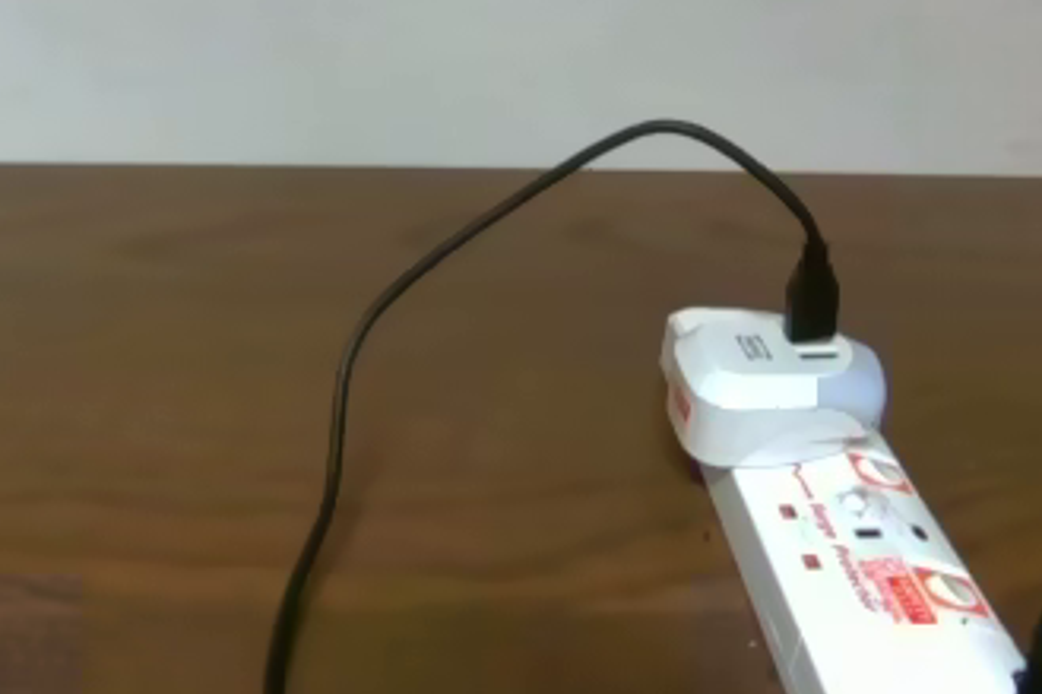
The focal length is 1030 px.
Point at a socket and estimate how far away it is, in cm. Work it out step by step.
Position in the image: (840, 578)
Endpoints: (769, 645), (965, 571)
Size in pixels = √((965 - 769)² + (645 - 571)²) = 210 px
Actual size ≈ 6.2 cm
Depth = focal length · actual size / size in pixels = 1030 · 6.2 / 210 = 30.4 cm
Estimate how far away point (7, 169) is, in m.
0.60
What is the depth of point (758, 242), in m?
0.55
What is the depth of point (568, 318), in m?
0.47
